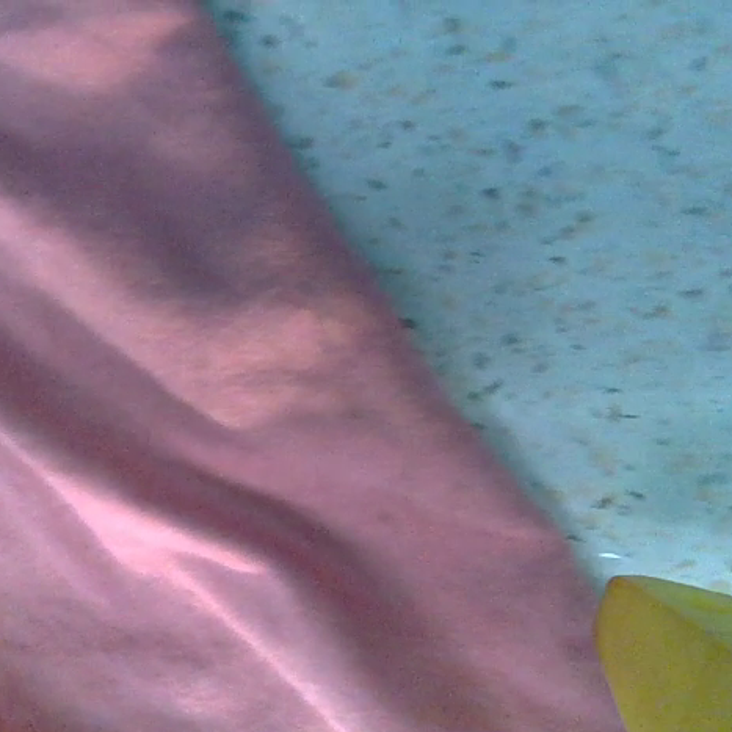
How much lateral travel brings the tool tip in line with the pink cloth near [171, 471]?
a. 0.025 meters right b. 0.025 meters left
b
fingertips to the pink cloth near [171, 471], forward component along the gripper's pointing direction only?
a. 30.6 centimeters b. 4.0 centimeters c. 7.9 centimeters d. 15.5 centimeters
b
